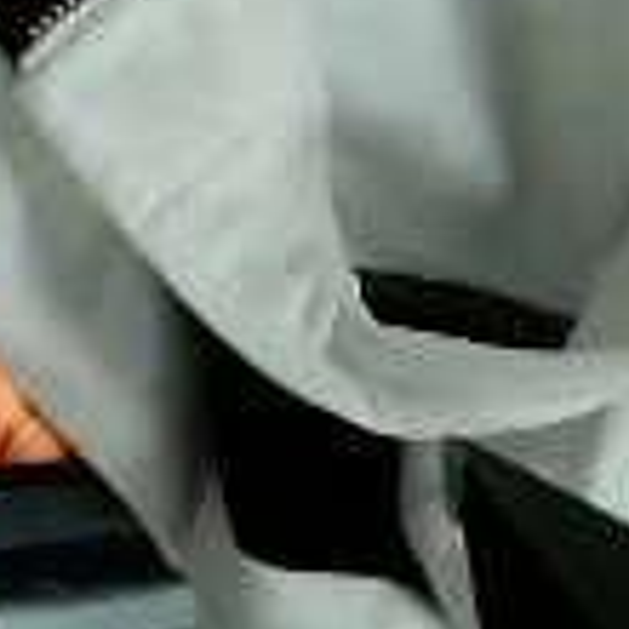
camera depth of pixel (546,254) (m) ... 0.274
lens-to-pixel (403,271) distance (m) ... 0.279
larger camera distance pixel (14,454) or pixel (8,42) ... pixel (14,454)
